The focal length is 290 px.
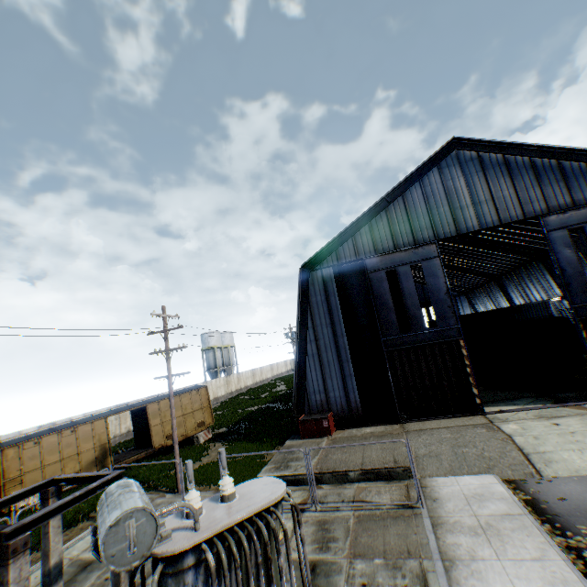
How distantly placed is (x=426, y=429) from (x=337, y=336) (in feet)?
23.9

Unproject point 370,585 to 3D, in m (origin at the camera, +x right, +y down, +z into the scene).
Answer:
(1.86, 7.10, 7.13)

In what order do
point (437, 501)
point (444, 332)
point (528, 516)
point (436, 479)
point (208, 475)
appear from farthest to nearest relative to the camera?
point (444, 332), point (208, 475), point (436, 479), point (437, 501), point (528, 516)

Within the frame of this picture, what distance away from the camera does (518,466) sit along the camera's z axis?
11430 millimetres

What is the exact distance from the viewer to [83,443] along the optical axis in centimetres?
1844

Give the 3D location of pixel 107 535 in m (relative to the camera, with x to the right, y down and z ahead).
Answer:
(-2.78, 3.61, 4.39)

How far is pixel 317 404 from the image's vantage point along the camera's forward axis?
1941 centimetres

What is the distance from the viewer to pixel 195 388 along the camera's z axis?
82.0 feet

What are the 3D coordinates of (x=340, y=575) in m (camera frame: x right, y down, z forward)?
(1.22, 7.30, 7.59)

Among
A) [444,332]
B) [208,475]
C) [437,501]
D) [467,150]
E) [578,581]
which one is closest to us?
[578,581]

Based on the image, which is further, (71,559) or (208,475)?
(208,475)

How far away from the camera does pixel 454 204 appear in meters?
18.8

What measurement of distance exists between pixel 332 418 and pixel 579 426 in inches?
460

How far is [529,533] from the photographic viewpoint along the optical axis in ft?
25.9

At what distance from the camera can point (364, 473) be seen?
12367 millimetres

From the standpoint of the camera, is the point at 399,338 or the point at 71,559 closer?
the point at 71,559

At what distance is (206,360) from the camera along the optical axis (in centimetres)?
6062

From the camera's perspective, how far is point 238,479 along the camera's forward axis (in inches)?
585

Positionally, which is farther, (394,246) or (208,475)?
(394,246)

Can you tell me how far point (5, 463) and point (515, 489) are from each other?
2411 centimetres

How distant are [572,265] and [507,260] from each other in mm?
23174

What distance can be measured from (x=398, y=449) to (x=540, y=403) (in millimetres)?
9823

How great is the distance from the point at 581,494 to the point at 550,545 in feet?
11.2
